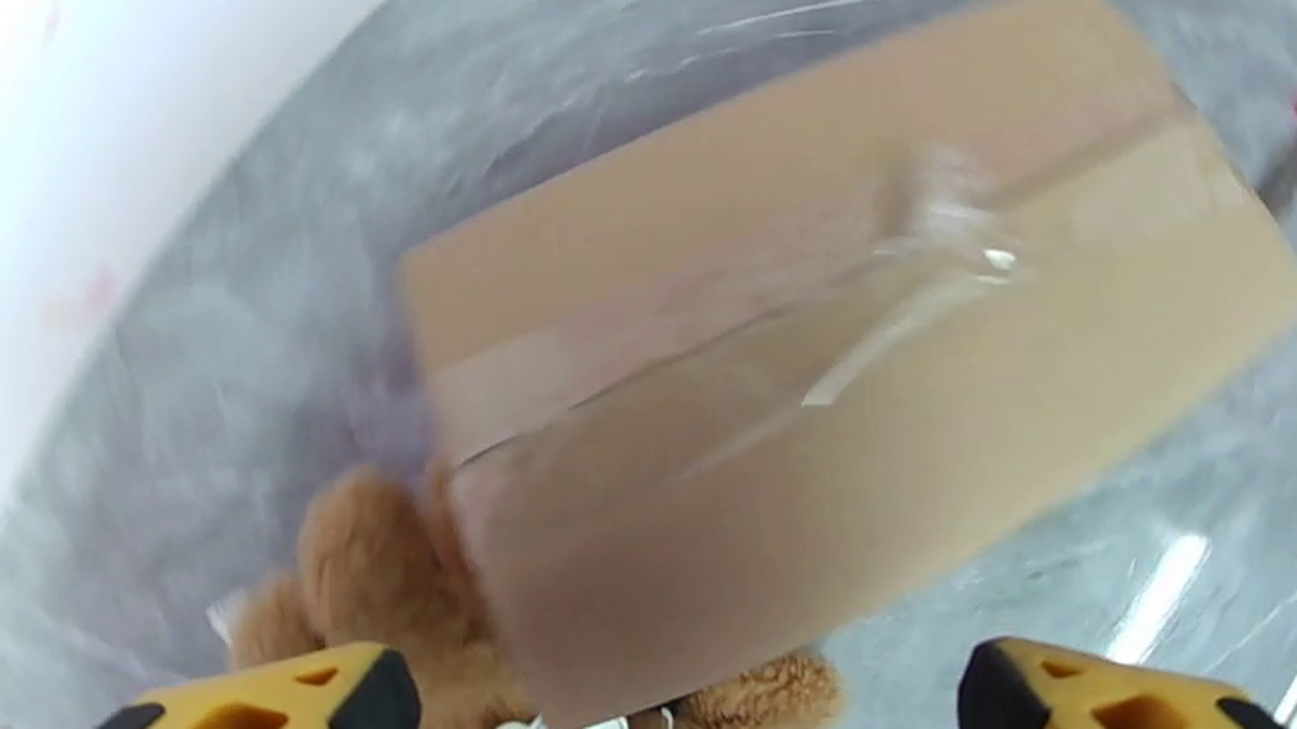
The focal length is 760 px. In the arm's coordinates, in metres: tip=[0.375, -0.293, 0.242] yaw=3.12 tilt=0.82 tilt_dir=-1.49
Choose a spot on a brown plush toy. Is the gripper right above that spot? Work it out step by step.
Brown plush toy: pixel (381, 574)
Spot straight below the gripper: (736, 638)
Error right in the picture ≈ -0.107 m
Error up in the picture ≈ 0.009 m
Picture right, in the arm's axes = (cos(yaw), sin(yaw)) = (cos(3.12), sin(3.12)) = (-1.000, 0.022)
Picture up, in the arm's axes = (-sin(yaw), cos(yaw)) = (-0.022, -1.000)
Move = error right * picture right + error up * picture up = -0.107 * (-1.000, 0.022) + 0.009 * (-0.022, -1.000) = (0.107, -0.011) m
Target = tip + move = (0.375, -0.293) + (0.107, -0.011) = (0.482, -0.304) m
Length of the move = sqrt(0.107^2 + (-0.011)^2) = 0.108 m
Lined up (within 0.02 m)? 0.108 >= 0.02, so no
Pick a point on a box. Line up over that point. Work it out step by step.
Box: pixel (677, 513)
Spot straight below the gripper: (736, 638)
Error right in the picture ≈ -0.014 m
Error up in the picture ≈ 0.029 m
Picture right, in the arm's axes = (cos(yaw), sin(yaw)) = (cos(3.12), sin(3.12)) = (-1.000, 0.022)
Picture up, in the arm's axes = (-sin(yaw), cos(yaw)) = (-0.022, -1.000)
Move = error right * picture right + error up * picture up = -0.014 * (-1.000, 0.022) + 0.029 * (-0.022, -1.000) = (0.013, -0.029) m
Target = tip + move = (0.375, -0.293) + (0.013, -0.029) = (0.388, -0.322) m
Length of the move = sqrt(0.013^2 + (-0.029)^2) = 0.032 m
Already lined up (within 0.02 m)? 0.032 >= 0.02, so no
